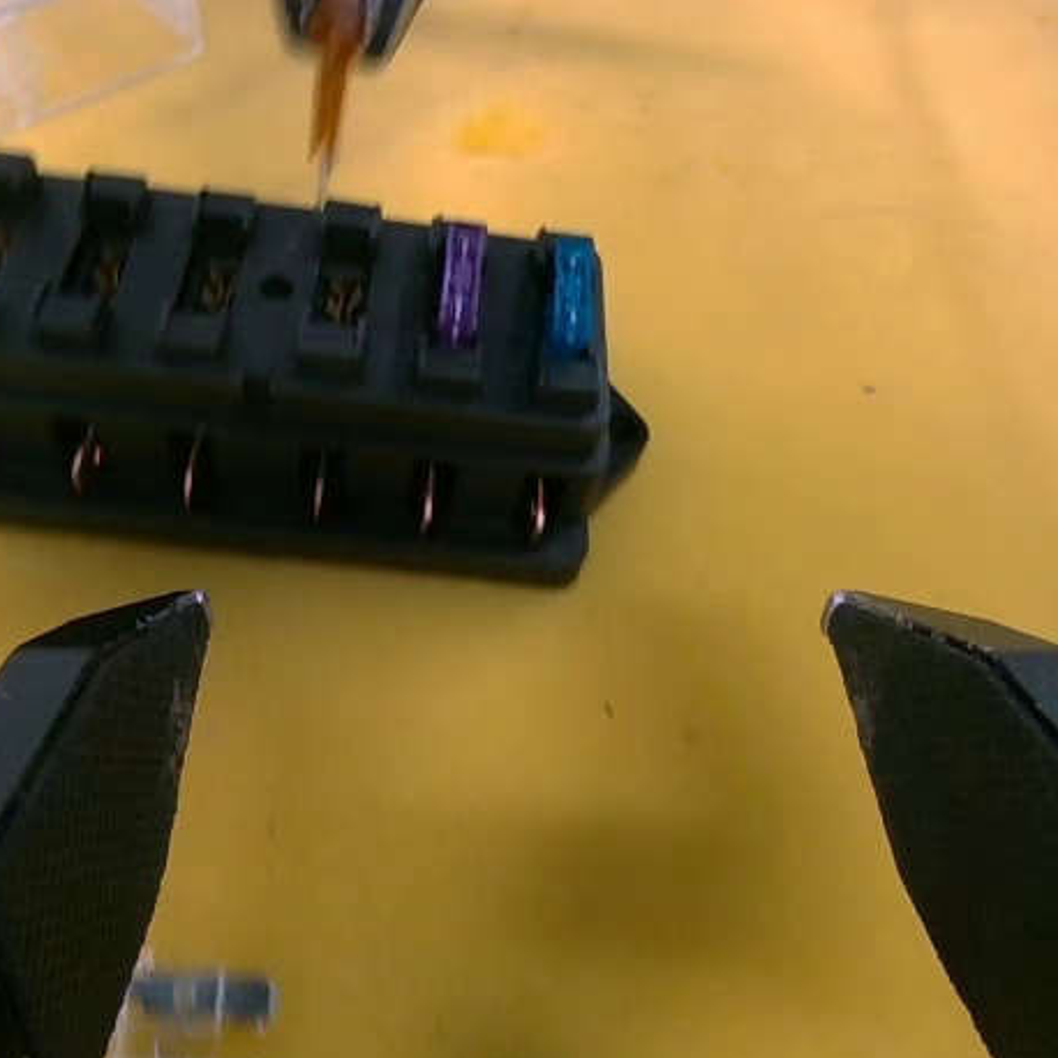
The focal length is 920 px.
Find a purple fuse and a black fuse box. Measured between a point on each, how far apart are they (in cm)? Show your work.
Purple fuse: pixel (460, 280), depth ≈ 12.6 cm
Black fuse box: pixel (273, 380), depth ≈ 12.0 cm
Difference in the image plane ≈ 2.9 cm
Depth difference = 12.6 - 12.0 = 0.6 cm
Total distance = sqrt(difference in the image plane^2 + depth difference^2) = sqrt(2.9^2 + 0.6^2) = 3.0 cm
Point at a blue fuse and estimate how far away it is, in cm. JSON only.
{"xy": [569, 285], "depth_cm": 12.9}
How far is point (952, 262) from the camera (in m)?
0.19
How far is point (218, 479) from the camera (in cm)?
13.3
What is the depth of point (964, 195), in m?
0.20
